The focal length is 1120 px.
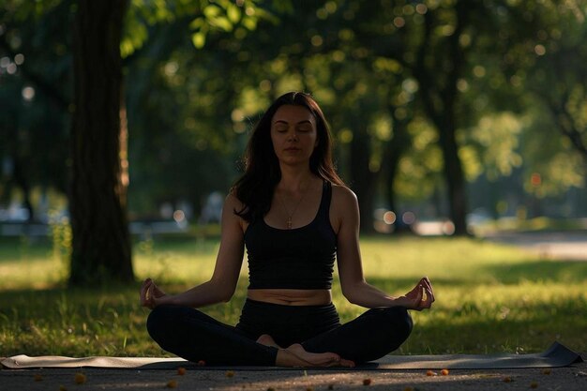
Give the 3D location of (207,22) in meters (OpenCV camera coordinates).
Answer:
(-1.11, -2.24, 14.52)

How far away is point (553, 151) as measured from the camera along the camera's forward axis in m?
63.4

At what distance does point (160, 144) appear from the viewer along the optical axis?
41.2 meters

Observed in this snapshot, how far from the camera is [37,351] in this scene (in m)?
8.35

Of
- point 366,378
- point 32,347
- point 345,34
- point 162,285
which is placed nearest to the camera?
point 366,378

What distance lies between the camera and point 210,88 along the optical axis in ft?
120

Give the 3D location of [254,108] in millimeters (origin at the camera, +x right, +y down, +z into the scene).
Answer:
(-1766, -3958, 50938)

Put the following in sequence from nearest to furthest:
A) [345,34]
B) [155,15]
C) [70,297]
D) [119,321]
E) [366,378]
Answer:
[366,378], [119,321], [70,297], [155,15], [345,34]

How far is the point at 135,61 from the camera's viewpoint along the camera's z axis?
31828 millimetres

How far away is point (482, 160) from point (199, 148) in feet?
47.0

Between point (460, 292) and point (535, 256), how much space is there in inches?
574

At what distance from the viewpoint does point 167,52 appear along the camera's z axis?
95.3 feet

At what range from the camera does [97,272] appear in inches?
547

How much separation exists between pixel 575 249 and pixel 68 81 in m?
17.0

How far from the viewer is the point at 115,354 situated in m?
8.06

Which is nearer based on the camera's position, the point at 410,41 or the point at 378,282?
the point at 378,282

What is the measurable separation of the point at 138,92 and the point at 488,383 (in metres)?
27.5

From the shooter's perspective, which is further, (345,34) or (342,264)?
(345,34)

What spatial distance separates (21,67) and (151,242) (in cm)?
1790

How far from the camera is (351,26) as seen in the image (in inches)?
1246

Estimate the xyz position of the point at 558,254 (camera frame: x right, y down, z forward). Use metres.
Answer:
(7.62, 1.70, 32.28)

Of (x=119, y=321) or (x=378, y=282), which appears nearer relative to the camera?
(x=119, y=321)

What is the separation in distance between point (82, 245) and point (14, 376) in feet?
25.6
